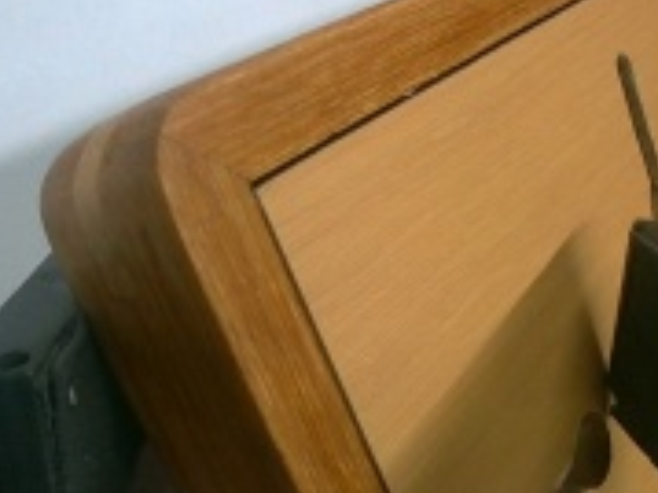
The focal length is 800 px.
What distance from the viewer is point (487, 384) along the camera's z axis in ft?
0.290

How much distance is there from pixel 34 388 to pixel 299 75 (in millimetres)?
37

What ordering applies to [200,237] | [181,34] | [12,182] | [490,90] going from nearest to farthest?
[200,237]
[490,90]
[12,182]
[181,34]

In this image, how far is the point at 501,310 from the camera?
0.304 feet

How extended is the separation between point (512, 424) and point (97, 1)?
0.103 m

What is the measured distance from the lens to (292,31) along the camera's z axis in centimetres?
17.0

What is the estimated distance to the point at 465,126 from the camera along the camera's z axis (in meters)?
0.093

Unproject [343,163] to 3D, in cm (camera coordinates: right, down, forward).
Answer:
(0.1, -0.8, 7.8)

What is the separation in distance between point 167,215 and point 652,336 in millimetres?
62

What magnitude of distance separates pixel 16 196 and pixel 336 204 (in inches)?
2.48

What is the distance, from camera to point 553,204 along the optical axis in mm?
105

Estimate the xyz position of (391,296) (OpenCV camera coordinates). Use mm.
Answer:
(6, 5, 79)

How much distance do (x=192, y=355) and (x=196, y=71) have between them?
0.298 feet

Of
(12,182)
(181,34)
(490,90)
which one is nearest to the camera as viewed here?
(490,90)

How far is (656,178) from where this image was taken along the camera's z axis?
0.141 metres

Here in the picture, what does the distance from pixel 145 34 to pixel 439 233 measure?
8.3cm

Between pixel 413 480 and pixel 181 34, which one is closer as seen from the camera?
pixel 413 480

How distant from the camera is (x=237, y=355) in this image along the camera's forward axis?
2.63 inches

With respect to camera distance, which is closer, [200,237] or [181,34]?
[200,237]

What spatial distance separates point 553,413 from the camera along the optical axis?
97 mm

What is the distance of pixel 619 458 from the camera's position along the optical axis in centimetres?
10.8

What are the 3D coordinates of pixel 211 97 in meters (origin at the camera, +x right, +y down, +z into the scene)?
(-0.010, -0.013, 0.069)

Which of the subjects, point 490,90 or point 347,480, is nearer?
point 347,480
